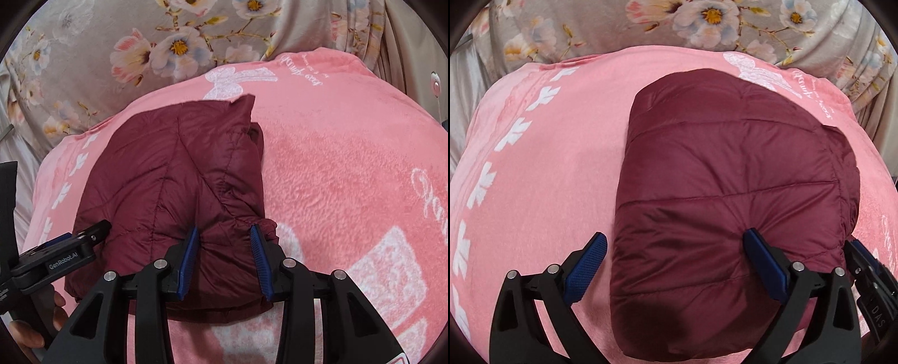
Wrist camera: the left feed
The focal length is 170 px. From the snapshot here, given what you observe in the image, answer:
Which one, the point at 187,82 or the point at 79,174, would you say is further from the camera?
the point at 187,82

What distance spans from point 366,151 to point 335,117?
0.303 ft

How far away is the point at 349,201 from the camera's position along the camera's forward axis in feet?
0.468

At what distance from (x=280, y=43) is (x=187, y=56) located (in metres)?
0.341

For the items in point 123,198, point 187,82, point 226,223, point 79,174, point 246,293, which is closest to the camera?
point 246,293

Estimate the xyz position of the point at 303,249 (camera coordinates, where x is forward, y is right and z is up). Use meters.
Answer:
(0.132, 0.068, -0.054)

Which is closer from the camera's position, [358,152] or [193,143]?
[193,143]

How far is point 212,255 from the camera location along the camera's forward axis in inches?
4.52

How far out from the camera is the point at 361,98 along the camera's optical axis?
10.05 inches

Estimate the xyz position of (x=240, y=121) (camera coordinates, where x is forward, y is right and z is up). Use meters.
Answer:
(0.152, 0.014, 0.060)

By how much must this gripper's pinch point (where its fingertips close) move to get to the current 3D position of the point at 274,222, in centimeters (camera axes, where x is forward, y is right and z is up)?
(0.5, 3.9, 0.8)

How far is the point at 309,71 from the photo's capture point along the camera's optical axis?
1.354 ft

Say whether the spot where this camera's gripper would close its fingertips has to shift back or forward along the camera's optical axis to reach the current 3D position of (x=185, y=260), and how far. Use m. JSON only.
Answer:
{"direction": "back", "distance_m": 0.048}

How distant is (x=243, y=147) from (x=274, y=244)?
82 millimetres

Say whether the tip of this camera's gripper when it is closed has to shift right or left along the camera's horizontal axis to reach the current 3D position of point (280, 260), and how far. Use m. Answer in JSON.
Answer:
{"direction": "right", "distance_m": 0.026}

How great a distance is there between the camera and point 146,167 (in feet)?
0.500

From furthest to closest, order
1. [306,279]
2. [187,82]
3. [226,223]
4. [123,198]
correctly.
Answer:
[187,82] > [123,198] > [226,223] > [306,279]

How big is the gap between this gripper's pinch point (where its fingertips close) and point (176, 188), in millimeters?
52

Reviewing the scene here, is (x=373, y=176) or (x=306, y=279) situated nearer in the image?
(x=306, y=279)

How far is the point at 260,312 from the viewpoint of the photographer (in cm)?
10.9

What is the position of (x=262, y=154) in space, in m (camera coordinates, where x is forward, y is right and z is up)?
(0.219, 0.049, 0.043)

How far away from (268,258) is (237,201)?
56 mm

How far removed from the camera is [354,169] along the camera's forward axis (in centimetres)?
16.6

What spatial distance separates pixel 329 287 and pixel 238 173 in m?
0.100

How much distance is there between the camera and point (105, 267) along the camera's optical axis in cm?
12.4

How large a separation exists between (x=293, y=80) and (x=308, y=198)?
36.3 cm

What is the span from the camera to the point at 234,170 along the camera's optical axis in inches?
5.19
